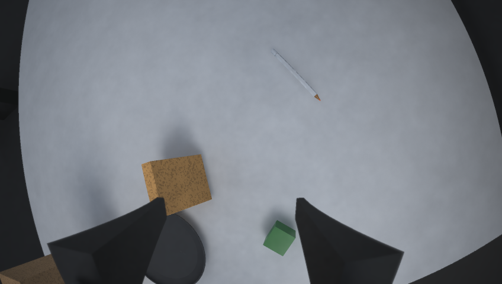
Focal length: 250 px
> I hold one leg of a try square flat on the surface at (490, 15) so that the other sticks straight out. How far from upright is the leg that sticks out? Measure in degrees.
90
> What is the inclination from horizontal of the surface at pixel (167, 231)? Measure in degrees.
0
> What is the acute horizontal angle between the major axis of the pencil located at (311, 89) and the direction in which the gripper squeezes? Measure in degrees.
50
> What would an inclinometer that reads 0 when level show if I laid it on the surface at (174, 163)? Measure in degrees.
70
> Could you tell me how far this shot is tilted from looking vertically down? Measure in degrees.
11
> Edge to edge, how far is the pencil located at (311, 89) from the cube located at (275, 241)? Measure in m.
0.199
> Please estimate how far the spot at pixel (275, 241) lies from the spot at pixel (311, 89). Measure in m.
0.235
